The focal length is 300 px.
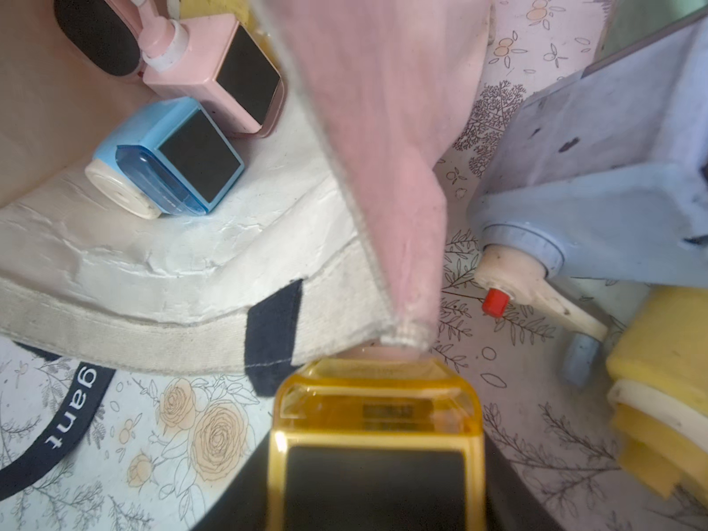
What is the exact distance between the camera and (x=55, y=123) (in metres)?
0.230

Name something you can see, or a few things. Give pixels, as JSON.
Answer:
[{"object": "yellow sharpener", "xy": [375, 427]}]

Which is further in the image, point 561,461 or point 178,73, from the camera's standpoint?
point 178,73

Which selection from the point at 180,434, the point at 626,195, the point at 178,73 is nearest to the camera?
the point at 626,195

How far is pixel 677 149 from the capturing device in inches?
2.60

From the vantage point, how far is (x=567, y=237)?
0.104 metres

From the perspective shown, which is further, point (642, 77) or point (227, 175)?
point (227, 175)

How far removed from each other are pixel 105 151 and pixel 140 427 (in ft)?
0.554

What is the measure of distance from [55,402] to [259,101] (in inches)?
10.31

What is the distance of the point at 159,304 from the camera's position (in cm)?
20.4

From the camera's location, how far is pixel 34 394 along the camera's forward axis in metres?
0.251

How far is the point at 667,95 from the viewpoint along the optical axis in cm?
7.2

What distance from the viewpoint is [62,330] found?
192 millimetres

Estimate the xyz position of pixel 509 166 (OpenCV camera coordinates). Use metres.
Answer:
(0.063, -0.037, 0.116)

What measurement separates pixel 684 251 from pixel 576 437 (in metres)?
0.082

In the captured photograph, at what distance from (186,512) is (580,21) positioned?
14.62 inches

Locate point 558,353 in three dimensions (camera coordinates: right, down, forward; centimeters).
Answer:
(9.4, 3.8, 13.1)

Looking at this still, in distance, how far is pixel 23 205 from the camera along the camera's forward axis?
0.207 m
